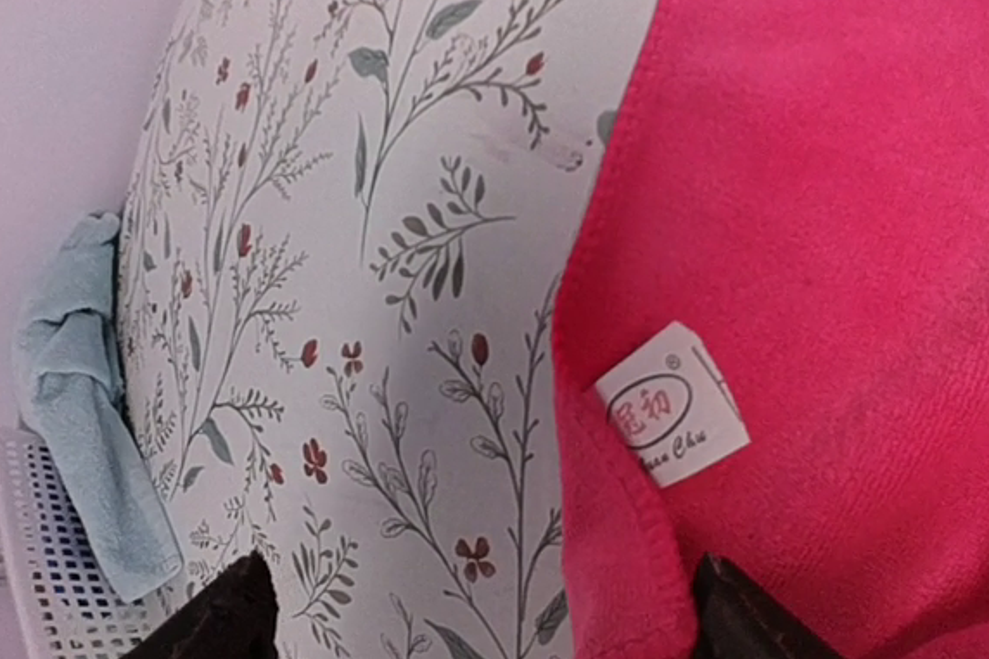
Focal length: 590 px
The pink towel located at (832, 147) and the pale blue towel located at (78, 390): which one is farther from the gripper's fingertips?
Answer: the pale blue towel
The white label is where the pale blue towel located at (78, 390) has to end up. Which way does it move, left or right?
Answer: right
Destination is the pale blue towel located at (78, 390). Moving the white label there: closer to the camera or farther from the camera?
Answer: farther
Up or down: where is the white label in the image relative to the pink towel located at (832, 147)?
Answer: down
